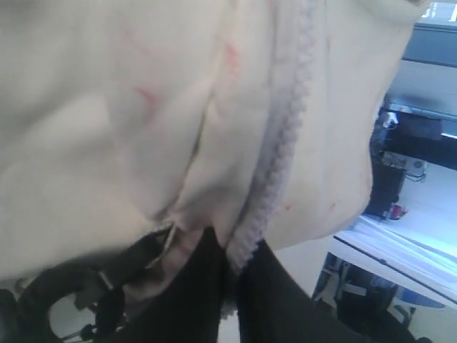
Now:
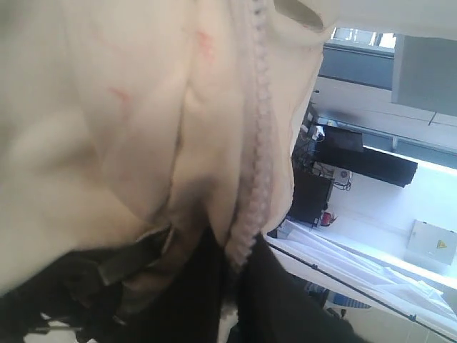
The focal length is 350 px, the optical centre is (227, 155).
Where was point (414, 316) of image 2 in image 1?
out of view
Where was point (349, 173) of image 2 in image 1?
[424, 163]
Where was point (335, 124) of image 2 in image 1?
[410, 110]
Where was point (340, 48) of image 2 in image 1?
[415, 27]
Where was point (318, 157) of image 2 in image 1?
[389, 146]
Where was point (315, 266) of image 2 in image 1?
[383, 260]
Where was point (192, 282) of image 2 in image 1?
on the gripper
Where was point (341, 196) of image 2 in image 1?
[414, 188]
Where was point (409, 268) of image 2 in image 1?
out of view
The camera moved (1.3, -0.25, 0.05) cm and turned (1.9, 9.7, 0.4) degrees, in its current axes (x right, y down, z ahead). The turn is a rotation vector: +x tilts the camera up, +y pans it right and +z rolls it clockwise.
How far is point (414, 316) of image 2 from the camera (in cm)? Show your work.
Match in image 1: out of view, so can't triangulate
Depth ~ 234.3 cm
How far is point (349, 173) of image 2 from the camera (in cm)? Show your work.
Match in image 1: (424, 163)
Lens distortion: small
Without the rotation = (424, 163) rotated by (-1.9, -9.7, -0.4) degrees = (352, 173)
Shift in x = 352 - 349 = 3 px, too small to triangulate
Depth ~ 361.5 cm
